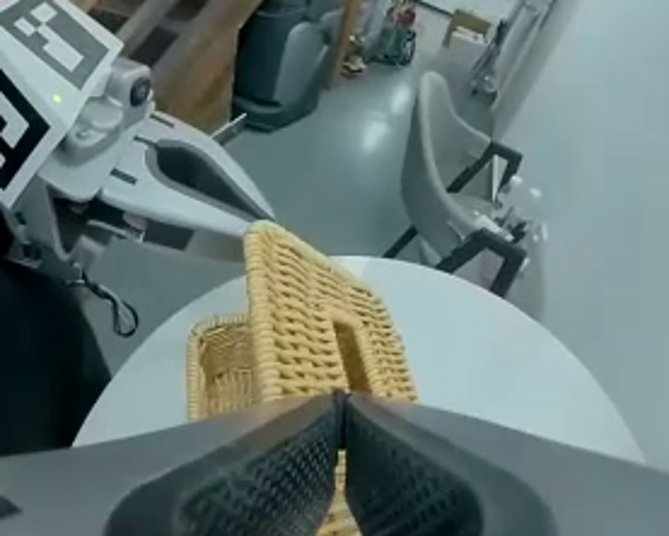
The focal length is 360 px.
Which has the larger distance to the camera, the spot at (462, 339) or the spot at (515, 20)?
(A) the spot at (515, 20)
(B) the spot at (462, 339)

A

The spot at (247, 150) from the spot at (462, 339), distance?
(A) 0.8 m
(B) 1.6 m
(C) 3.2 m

B

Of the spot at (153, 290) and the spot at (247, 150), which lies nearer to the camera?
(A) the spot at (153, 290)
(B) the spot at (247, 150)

A

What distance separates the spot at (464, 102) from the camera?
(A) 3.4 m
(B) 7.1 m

A

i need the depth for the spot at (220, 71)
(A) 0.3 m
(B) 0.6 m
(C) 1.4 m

C

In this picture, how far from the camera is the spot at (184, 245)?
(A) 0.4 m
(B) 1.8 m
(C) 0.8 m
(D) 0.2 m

D

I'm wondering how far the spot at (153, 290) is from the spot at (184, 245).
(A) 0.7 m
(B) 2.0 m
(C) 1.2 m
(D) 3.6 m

C

